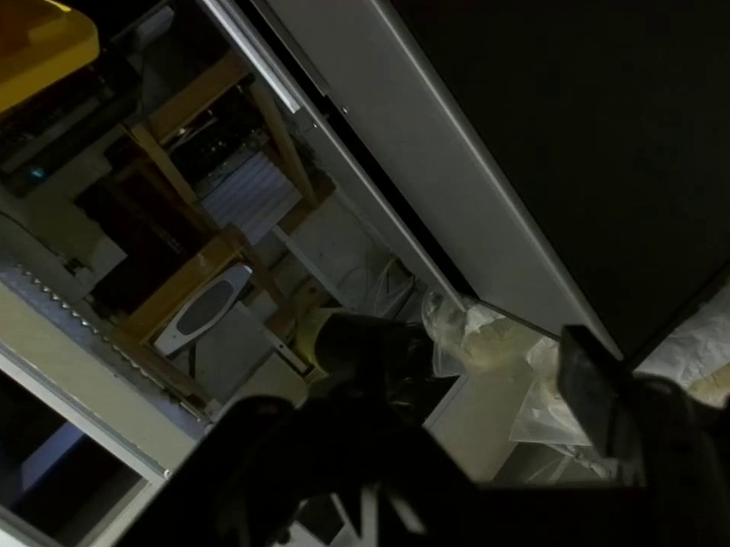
How much distance separates the camera from point [323, 270]? I need it in m. Digits only.
Answer:
2.40
the depth at point [426, 212]? I need it in m. Digits only.
Answer:
1.04
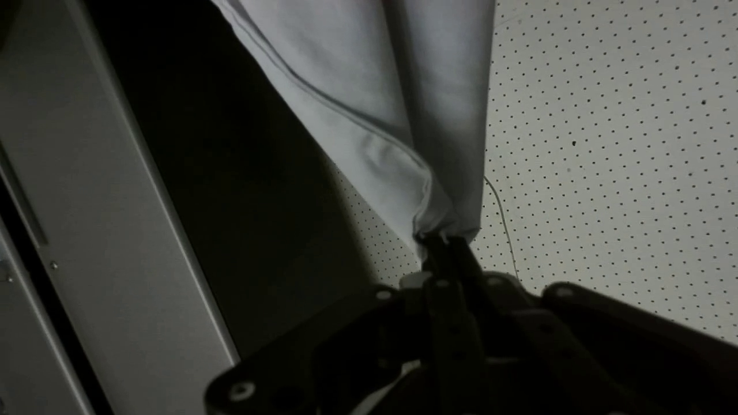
How much distance separates the camera from point [168, 253]? I need it in m. Digits only.
Answer:
0.71
the depth at point [195, 353]? I need it in m. Digits only.
Answer:
0.73
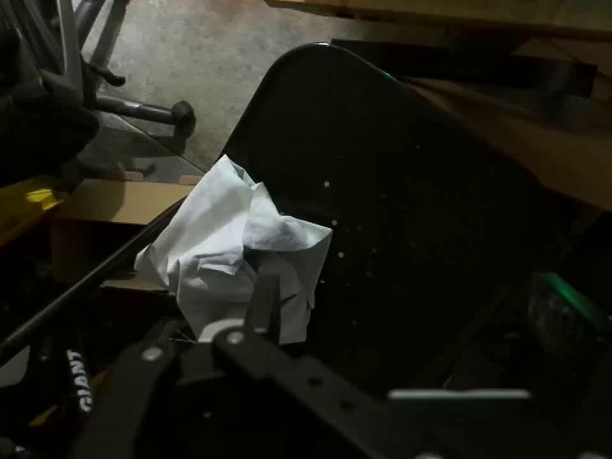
How much distance separates the camera from point [407, 164]? I need it in m. Digits only.
Answer:
0.54
the depth at point [204, 232]? I need it in m. Digits only.
Answer:
0.51
